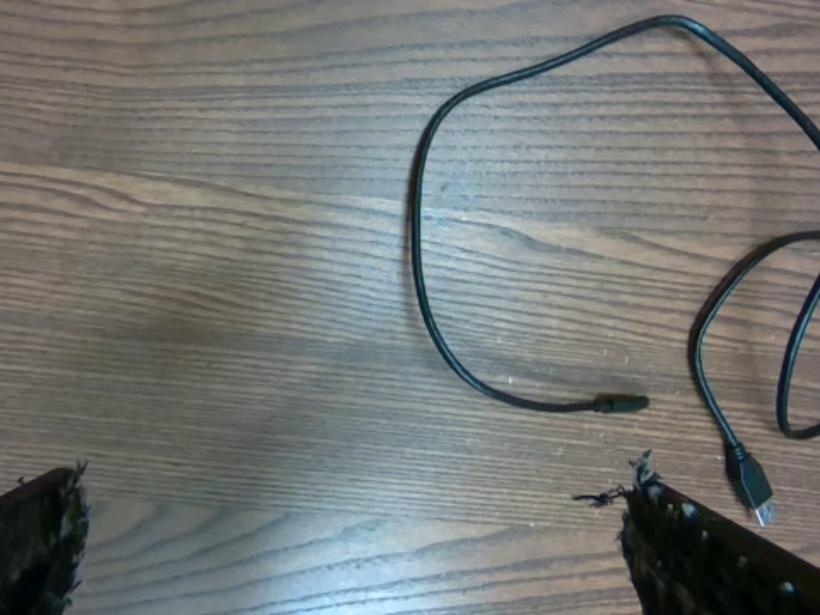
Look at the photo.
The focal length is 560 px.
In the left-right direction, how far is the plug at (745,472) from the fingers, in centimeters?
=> My estimate is 21.2 centimeters to the right.
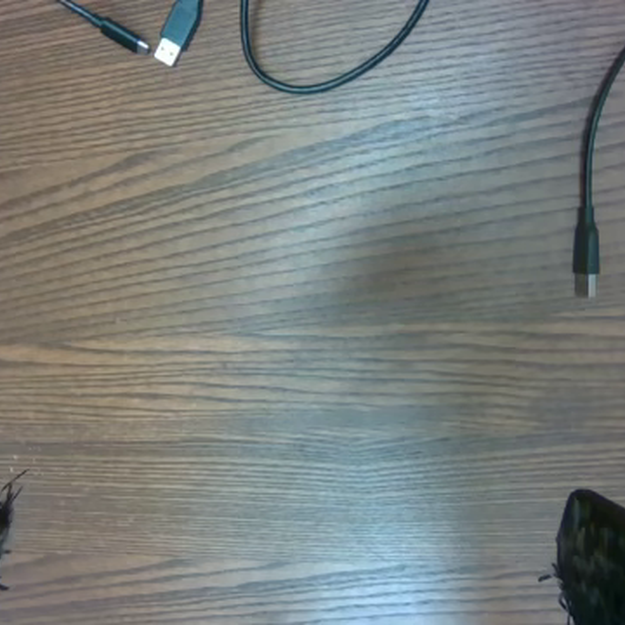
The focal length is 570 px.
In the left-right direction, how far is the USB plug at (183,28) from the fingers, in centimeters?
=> My estimate is 6.5 centimeters to the left.
